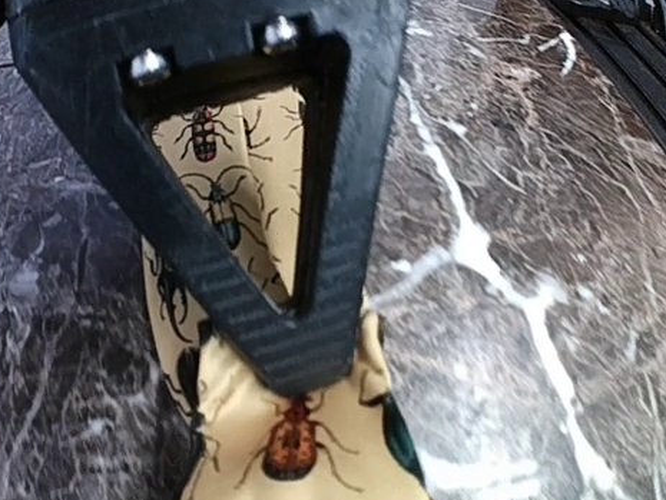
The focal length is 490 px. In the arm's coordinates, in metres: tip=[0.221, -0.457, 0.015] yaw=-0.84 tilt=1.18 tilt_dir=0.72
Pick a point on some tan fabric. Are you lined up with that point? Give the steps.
Tan fabric: at (304, 472)
Going straight down, the gripper lands at: (298, 463)
Offset right in the image: about 0.000 m
Offset up in the image: about -0.007 m
Image right, in the arm's axes = (cos(yaw), sin(yaw)) = (cos(-0.84), sin(-0.84)) = (0.667, -0.745)
Image up, in the arm's axes = (-sin(yaw), cos(yaw)) = (0.745, 0.667)
Move = offset right * image right + offset up * image up = 0.000 * (0.667, -0.745) + (-0.007) * (0.745, 0.667) = (-0.005, -0.005) m
Goal = tip + move = (0.221, -0.457) + (-0.005, -0.005) = (0.216, -0.462) m
Length of the move = sqrt((-0.005)^2 + (-0.005)^2) = 0.007 m
Lined up (within 0.02 m)? 0.007 < 0.02, so yes
